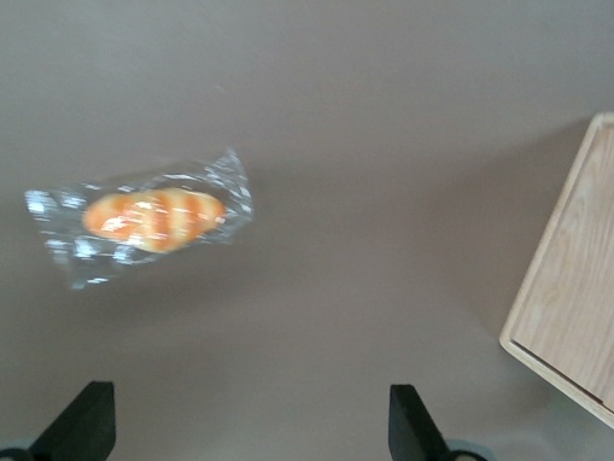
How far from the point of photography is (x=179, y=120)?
461mm

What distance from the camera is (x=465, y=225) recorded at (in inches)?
24.04

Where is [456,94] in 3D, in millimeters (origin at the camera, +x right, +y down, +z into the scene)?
(175, -160, 554)

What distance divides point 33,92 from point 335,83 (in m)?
0.299

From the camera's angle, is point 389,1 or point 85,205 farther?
point 389,1

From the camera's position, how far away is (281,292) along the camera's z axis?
1.811ft

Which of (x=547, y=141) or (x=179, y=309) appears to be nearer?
(x=179, y=309)

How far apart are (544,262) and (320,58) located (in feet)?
1.319

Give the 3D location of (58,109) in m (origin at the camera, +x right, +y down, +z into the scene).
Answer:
(-0.234, -0.114, 0.424)

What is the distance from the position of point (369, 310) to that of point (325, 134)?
0.231m

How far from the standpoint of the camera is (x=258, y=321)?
1.814 feet

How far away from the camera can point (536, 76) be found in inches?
22.87

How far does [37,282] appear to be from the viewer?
46.1 centimetres

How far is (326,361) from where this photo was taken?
600mm

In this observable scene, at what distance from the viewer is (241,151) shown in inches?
19.32

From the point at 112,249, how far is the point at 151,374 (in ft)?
0.516

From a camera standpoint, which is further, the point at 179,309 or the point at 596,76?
the point at 596,76
